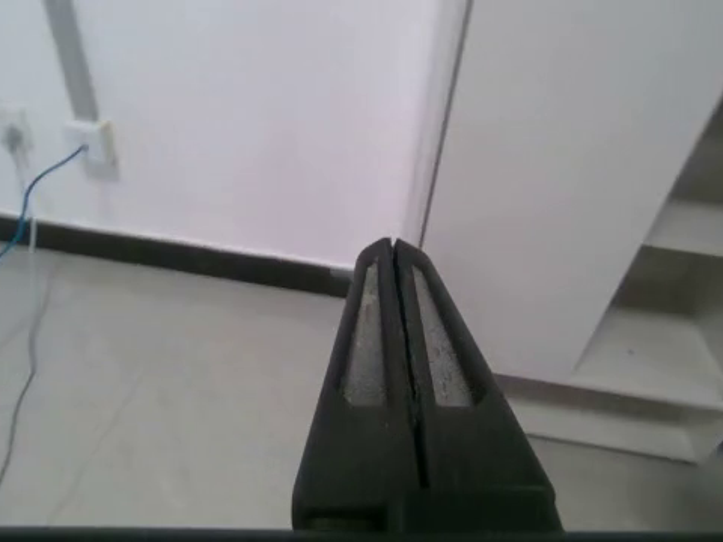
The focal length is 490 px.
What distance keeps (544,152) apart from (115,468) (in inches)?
23.41

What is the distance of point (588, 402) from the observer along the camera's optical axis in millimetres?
695

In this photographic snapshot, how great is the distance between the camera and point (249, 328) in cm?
76.0

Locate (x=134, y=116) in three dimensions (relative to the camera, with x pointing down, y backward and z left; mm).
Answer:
(-220, -695, 324)

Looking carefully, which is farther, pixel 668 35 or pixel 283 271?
pixel 283 271

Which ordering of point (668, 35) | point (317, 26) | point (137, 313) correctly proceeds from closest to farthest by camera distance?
point (668, 35) → point (317, 26) → point (137, 313)

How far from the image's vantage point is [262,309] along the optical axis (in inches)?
31.09

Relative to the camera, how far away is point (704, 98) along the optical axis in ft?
1.288

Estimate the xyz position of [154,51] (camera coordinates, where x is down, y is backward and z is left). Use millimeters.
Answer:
(-288, -641, 273)

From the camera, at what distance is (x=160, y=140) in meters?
0.711

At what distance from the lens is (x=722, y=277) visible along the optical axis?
63.7cm

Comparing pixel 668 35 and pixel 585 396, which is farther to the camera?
pixel 585 396

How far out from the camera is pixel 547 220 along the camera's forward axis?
0.472 meters

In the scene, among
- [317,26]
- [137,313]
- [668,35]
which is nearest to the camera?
[668,35]

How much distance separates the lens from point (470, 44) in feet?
1.255

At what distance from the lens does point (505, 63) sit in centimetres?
39.0

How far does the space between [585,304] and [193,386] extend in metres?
0.513

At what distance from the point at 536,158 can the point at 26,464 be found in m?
0.671

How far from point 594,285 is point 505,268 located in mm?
94

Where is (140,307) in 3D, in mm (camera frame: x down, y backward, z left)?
(59, -770, 350)

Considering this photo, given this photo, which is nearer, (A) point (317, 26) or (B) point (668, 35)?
(B) point (668, 35)

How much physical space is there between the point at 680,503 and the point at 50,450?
2.621 feet

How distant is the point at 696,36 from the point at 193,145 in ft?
1.969
